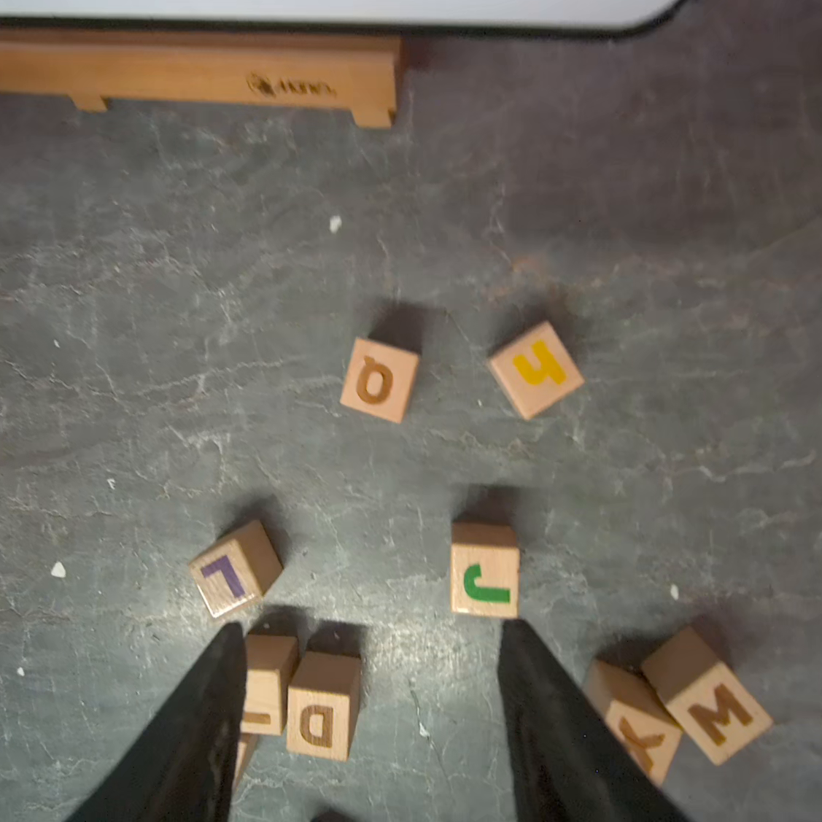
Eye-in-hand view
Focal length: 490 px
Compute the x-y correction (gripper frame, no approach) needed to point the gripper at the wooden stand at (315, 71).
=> left by 2.3 centimetres, up by 10.2 centimetres
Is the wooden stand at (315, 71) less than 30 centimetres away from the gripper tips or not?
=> yes
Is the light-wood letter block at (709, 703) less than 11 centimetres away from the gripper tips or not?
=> no
